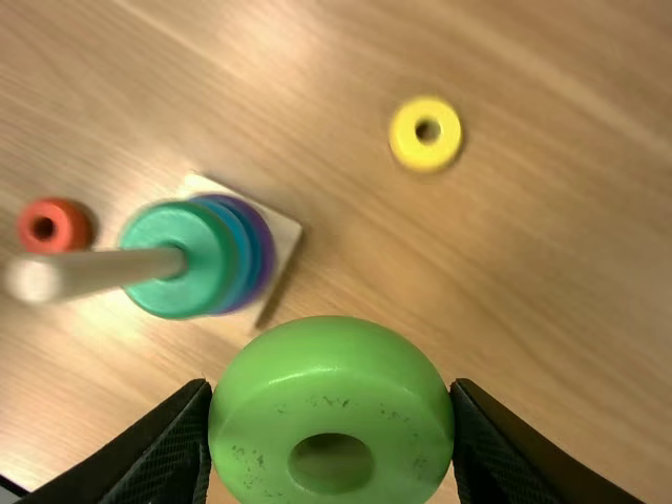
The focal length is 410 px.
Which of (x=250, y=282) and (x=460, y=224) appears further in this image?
(x=460, y=224)

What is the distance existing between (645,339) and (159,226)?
1.094 ft

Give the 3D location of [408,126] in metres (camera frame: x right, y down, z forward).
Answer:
(0.052, -0.083, 0.266)

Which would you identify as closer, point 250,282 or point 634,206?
point 250,282

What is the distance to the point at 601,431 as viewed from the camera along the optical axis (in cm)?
29.6

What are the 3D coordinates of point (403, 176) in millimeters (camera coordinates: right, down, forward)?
(52, -54, 287)

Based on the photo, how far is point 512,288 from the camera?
291 millimetres

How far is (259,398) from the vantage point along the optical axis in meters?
0.080

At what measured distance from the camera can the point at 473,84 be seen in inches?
11.12

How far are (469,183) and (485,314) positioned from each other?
0.094m

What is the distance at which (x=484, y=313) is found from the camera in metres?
0.292

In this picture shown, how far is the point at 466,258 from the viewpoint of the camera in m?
0.290

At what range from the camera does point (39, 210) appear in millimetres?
270

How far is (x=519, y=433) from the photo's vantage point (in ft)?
0.215

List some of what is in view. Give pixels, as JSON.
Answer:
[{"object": "light green ring", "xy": [331, 397]}]

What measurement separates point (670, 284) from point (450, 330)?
0.161 meters

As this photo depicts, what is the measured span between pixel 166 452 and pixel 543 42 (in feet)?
1.080
